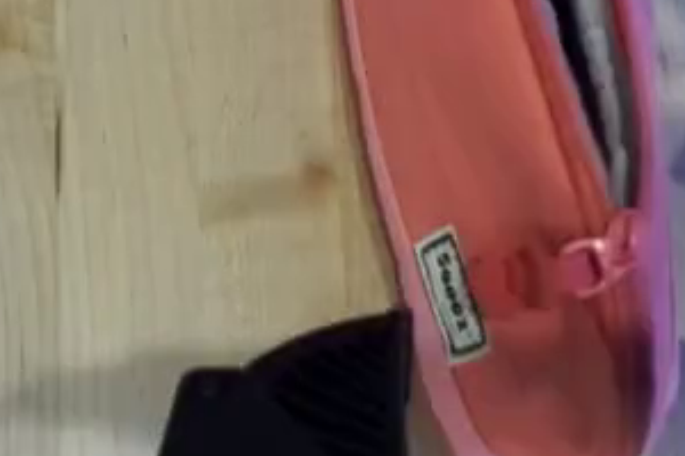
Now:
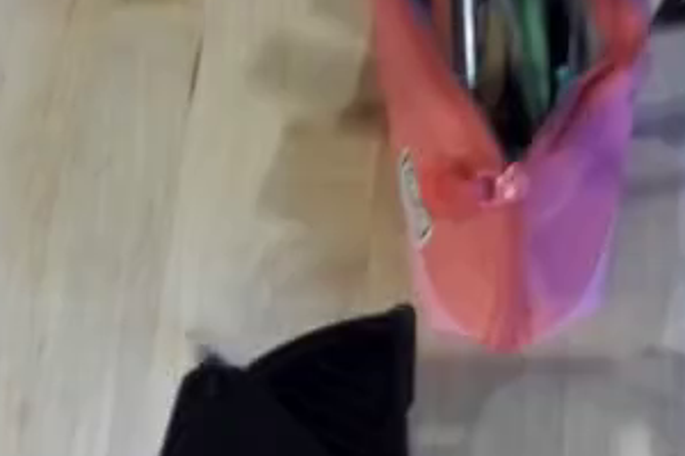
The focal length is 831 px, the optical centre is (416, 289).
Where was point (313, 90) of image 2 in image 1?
[235, 157]
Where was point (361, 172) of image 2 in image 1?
[323, 260]
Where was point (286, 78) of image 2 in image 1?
[193, 142]
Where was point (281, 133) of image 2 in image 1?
[200, 220]
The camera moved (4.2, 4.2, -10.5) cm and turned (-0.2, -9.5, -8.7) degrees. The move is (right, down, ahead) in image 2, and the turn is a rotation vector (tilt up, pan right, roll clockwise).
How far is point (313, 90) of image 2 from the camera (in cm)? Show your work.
In image 1: (235, 157)
Lens distortion: small
With the camera's turn undone = (235, 157) rotated by (0.2, 9.5, 8.7) degrees = (397, 142)
Disparity in x = 397 - 313 = 84 px
Pixels from centre = 397 - 416 = -19 px
Depth = (focal length * move right - pixels from centre * move ahead) / disparity = (831 * 4.2 - (-19) * (-10.5)) / 84 = (3490.2 - 199.5) / 84 = 3290.7 / 84 = 39.2 cm
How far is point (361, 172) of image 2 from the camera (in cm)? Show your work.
In image 1: (323, 260)
Lens distortion: small
With the camera's turn undone = (323, 260) rotated by (0.2, 9.5, 8.7) degrees = (466, 254)
Disparity in x = 466 - 361 = 105 px
Pixels from centre = 466 - 416 = 50 px
Depth = (focal length * move right - pixels from centre * move ahead) / disparity = (831 * 4.2 - 50 * (-10.5)) / 105 = (3490.2 - (-525)) / 105 = 4015.2 / 105 = 38.2 cm
